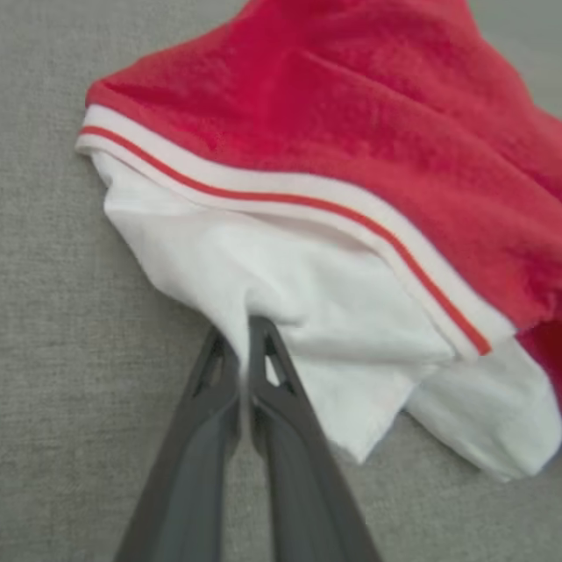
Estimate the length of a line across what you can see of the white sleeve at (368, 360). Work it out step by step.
True size: about 15.7 cm
Endpoints: (104, 198), (542, 467)
Apparent size = sqrt((542 - 104)^2 + (467 - 198)^2) = 514 px
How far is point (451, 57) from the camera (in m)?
0.13
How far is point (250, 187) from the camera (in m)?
0.14
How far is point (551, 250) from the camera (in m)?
0.12
